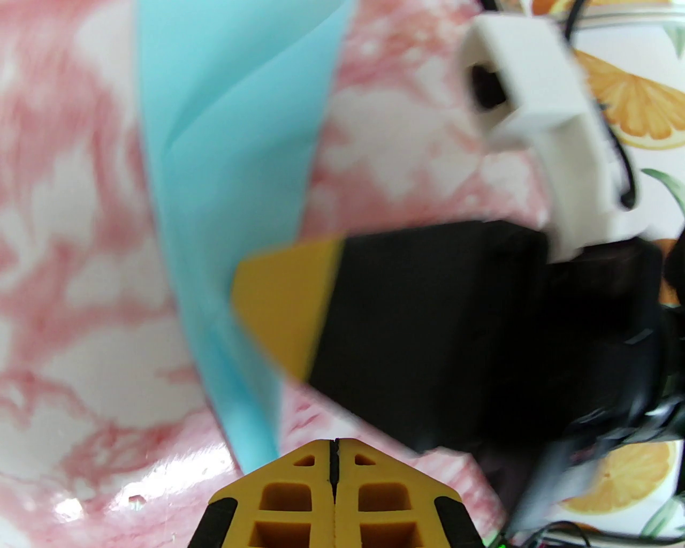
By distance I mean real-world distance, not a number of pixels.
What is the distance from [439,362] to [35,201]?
11.0cm

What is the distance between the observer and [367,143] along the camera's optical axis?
0.484ft

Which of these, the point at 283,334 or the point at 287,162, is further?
the point at 287,162

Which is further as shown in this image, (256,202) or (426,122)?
(426,122)

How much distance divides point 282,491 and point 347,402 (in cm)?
2.6

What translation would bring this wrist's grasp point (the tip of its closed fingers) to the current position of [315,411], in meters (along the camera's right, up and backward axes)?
(-0.001, -0.006, -0.041)

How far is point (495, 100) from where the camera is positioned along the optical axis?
100 millimetres

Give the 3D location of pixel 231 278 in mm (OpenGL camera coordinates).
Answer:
(-31, -1, -109)

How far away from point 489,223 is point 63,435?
0.417 ft

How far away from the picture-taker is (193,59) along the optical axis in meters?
0.095

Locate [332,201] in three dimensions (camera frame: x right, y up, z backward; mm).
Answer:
(0, 28, -135)

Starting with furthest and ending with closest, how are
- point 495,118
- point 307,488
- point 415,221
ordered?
point 415,221
point 495,118
point 307,488

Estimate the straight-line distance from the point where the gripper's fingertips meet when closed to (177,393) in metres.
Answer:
0.043

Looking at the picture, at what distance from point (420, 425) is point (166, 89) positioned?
0.117 m

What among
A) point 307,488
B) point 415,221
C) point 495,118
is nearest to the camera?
point 307,488

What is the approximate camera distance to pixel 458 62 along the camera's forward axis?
0.113 m

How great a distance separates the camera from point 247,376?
0.113 meters

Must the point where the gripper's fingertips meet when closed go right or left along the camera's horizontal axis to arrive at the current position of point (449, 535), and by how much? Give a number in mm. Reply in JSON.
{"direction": "right", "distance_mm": 26}

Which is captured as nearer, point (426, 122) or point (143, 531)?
point (143, 531)

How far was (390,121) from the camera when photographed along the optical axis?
0.158 m

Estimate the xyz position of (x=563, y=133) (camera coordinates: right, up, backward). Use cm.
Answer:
(7.4, 4.6, -9.0)

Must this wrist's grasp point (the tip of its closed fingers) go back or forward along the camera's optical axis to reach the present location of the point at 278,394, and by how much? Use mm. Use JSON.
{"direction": "forward", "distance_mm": 30}

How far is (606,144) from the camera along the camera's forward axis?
0.080 metres

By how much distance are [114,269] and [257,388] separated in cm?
6.1

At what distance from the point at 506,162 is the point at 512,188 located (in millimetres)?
22

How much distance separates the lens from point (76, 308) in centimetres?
7.8

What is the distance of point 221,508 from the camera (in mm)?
57
